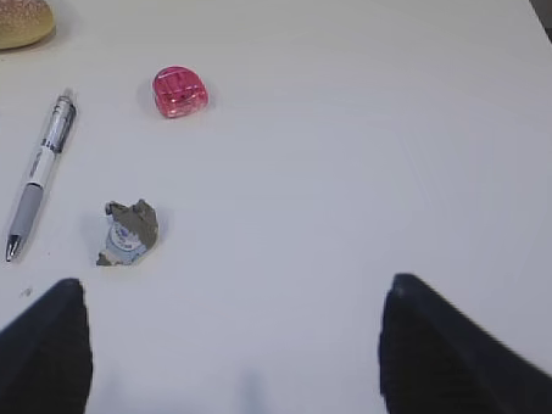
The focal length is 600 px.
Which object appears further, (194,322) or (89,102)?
(89,102)

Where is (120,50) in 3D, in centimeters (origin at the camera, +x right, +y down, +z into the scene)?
(-12.9, -13.0, 48.4)

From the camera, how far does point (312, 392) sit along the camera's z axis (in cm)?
33.4

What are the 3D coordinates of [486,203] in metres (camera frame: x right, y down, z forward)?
(0.140, -0.003, 0.411)

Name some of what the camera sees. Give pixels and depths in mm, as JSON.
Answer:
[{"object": "grey scrap", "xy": [129, 230], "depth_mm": 361}]

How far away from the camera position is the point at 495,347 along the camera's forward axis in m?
0.09

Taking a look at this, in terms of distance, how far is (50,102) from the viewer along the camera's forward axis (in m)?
0.45

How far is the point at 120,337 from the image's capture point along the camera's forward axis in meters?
0.34

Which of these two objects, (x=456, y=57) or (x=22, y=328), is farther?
(x=456, y=57)

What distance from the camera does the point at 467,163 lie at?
1.408 ft

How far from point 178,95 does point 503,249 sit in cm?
24.6

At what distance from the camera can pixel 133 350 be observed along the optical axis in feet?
1.12

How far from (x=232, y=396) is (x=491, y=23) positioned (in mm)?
383

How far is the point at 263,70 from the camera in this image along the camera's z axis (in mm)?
477

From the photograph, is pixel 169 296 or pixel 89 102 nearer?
pixel 169 296

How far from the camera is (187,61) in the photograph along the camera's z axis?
1.573 feet

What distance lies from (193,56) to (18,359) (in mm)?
425
